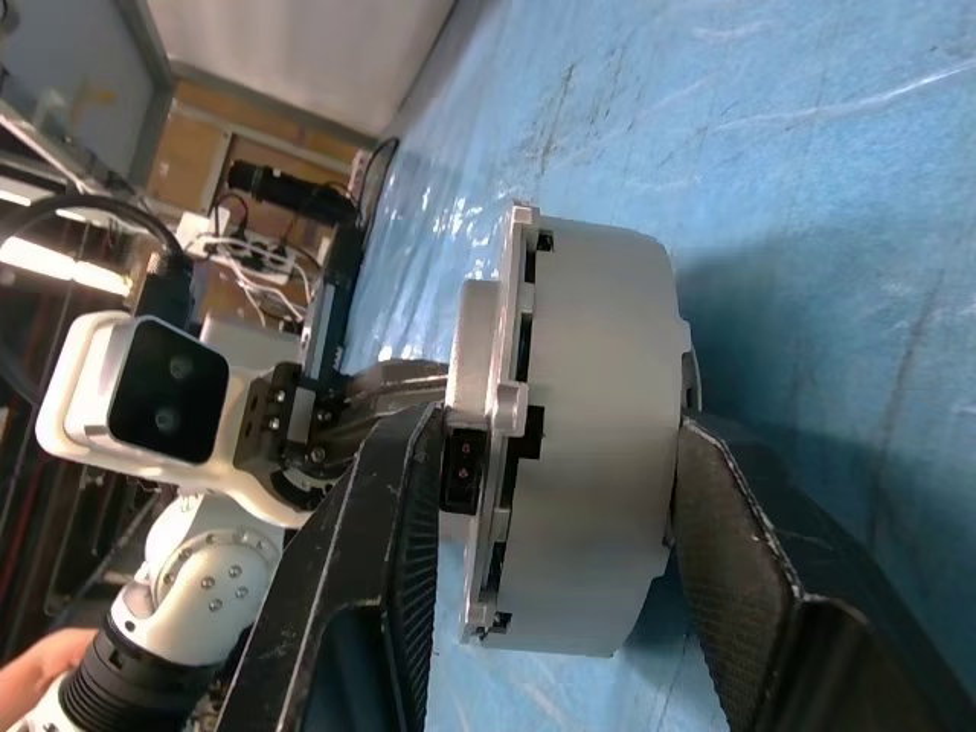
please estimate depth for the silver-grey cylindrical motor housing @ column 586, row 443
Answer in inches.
3.9in, roughly.

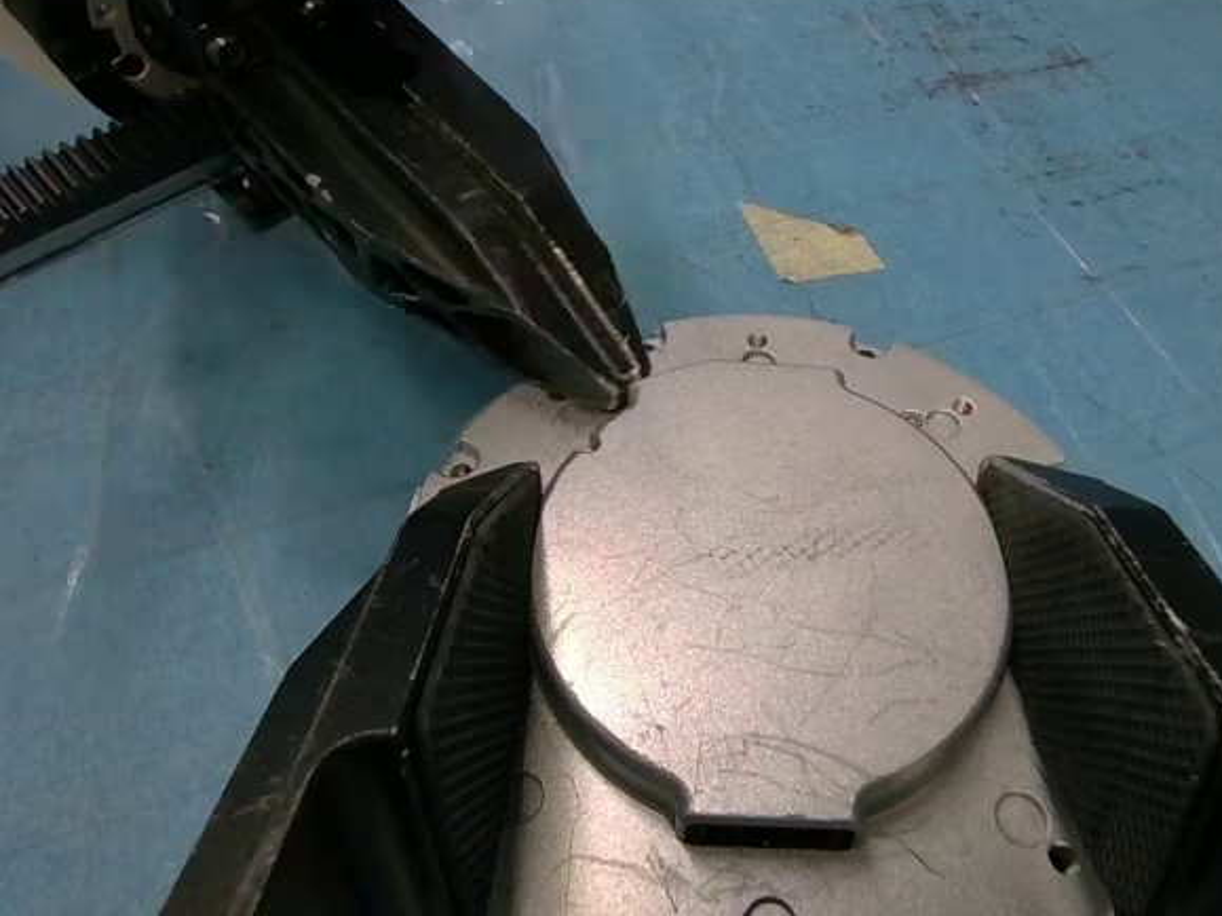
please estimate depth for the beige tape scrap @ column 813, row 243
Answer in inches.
7.7in, roughly.

